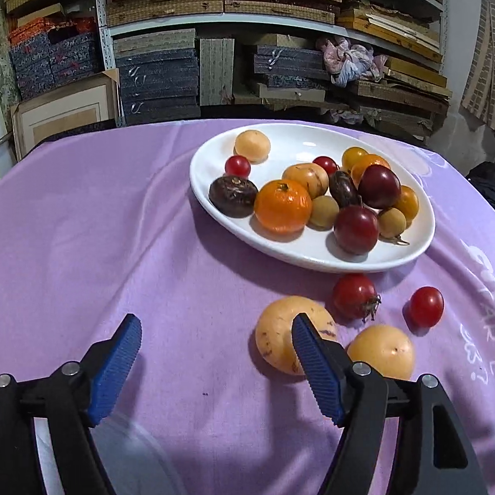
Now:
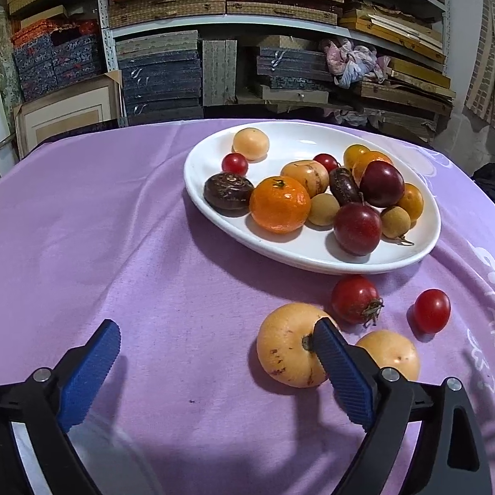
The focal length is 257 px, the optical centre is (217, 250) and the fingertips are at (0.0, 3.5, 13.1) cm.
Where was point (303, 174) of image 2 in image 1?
[305, 177]
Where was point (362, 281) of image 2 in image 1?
[360, 279]
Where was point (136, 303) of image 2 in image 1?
[149, 302]
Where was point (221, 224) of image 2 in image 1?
[227, 225]
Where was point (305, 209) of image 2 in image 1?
[307, 211]
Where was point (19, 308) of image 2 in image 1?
[30, 308]
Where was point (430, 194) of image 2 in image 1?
[425, 195]
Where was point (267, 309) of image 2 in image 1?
[272, 306]
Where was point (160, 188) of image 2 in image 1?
[166, 190]
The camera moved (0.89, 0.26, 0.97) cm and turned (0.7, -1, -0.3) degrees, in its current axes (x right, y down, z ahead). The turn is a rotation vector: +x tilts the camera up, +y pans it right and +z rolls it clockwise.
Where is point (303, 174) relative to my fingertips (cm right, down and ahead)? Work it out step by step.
In image 1: (305, 177)
Lens distortion: small
Without the rotation = (305, 177) rotated by (-0.7, 1, 0.3) degrees = (310, 180)
Disparity in x = 310 - 303 = 7 px, too small to triangulate
Depth: about 19.9 cm
Right of the camera: about 7.2 cm
Down from the camera: about -6.3 cm
Offset = (right, down, depth) - fingertips = (7.2, -6.3, 19.9) - (0.0, 3.5, 13.1) = (7.2, -9.8, 6.8) cm
Would closing now pinch that exact spot? no
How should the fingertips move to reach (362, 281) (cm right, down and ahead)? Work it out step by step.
In image 1: (360, 279)
Lens distortion: too large to triangulate
Depth: about 13.9 cm
Right of the camera: about 8.9 cm
Down from the camera: about 1.9 cm
Offset = (right, down, depth) - fingertips = (8.9, 1.9, 13.9) - (0.0, 3.5, 13.1) = (8.9, -1.6, 0.8) cm
Would closing now pinch that exact spot? no
